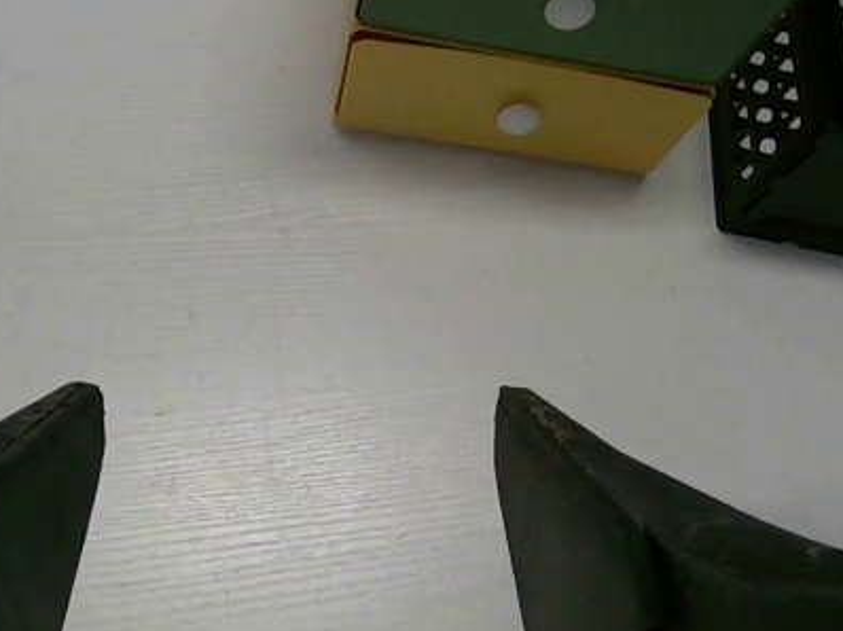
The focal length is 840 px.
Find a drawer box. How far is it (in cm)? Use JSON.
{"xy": [409, 89], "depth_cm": 42.6}
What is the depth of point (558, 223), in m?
0.46
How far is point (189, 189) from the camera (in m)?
0.44
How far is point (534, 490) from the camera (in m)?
0.12
